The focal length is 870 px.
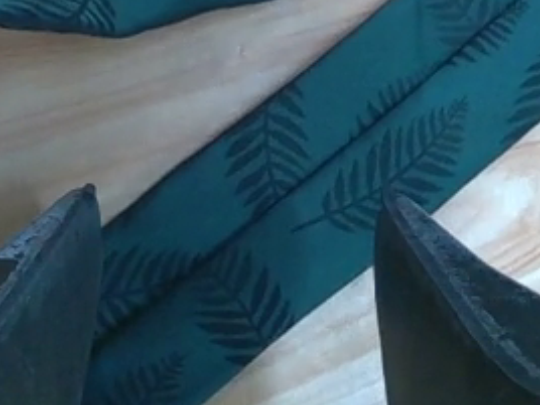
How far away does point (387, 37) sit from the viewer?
185mm

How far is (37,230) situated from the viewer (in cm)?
12.2

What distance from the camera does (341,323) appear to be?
185 mm

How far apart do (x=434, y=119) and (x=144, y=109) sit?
0.202ft

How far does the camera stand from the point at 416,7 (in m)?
0.186

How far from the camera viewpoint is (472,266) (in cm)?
11.3

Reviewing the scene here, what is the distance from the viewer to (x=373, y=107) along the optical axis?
0.605ft

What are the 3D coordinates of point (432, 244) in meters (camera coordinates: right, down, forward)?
(0.022, 0.005, 0.120)

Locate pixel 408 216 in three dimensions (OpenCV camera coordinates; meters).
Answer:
(0.021, 0.002, 0.133)

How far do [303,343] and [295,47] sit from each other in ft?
0.202

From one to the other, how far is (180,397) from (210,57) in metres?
0.068

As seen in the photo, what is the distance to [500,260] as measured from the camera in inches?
7.64

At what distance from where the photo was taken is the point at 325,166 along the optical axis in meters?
0.182

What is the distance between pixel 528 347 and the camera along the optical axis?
0.088m

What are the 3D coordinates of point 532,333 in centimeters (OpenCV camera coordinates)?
(2.7, 1.3, 9.1)
